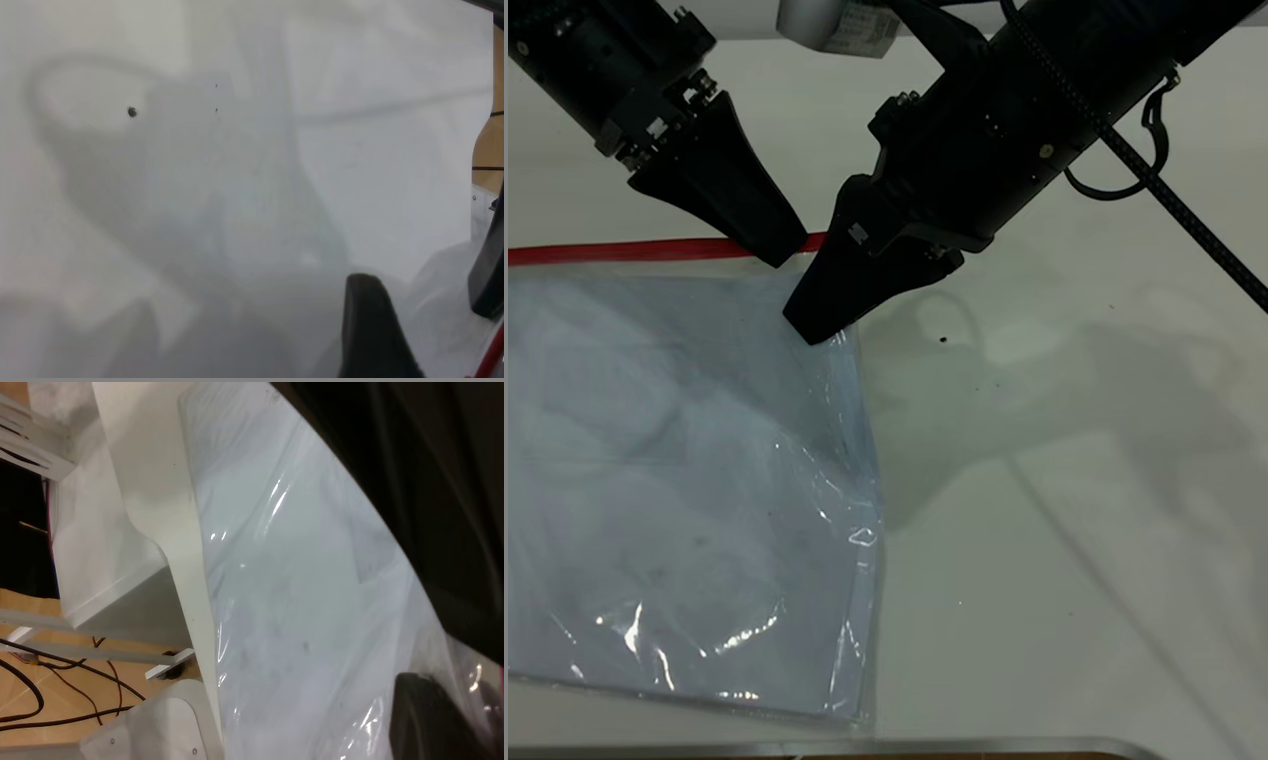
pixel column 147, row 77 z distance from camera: 25 centimetres
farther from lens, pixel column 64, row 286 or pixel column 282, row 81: pixel column 282, row 81
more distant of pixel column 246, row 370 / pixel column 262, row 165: pixel column 262, row 165
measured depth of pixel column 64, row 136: 22 centimetres
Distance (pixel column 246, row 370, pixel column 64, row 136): 13 centimetres
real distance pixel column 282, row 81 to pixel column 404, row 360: 23 centimetres
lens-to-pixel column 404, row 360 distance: 9 centimetres
